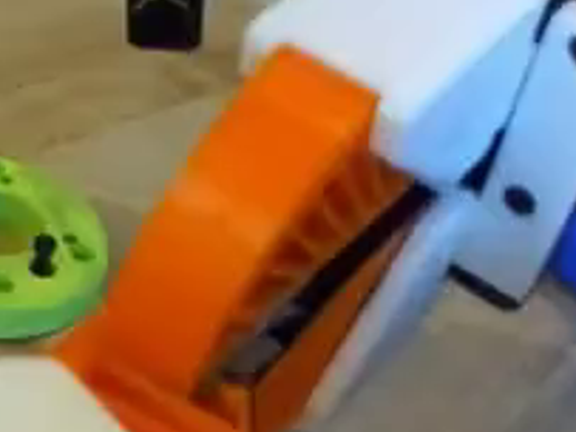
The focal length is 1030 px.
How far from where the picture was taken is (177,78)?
1.837ft

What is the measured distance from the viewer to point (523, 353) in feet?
1.530

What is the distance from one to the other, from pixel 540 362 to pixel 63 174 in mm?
228

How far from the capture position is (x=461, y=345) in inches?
17.88

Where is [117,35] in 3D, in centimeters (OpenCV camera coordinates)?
(-9.5, -10.0, 57.6)

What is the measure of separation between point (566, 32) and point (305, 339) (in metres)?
0.078

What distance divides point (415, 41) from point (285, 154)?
0.038 meters

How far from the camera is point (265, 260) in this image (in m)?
0.146

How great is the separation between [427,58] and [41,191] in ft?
0.863

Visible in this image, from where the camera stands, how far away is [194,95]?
552 millimetres

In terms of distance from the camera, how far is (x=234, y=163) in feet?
0.498

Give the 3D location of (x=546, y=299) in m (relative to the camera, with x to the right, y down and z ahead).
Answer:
(0.125, 0.041, 0.507)

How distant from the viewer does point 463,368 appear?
0.443 meters

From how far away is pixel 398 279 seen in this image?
0.233m

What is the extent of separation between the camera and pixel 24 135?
46.9 centimetres

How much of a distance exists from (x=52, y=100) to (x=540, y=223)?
12.76 inches

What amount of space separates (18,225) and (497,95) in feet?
0.810

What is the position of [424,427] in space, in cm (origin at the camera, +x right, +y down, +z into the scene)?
(5.3, 8.3, 40.5)
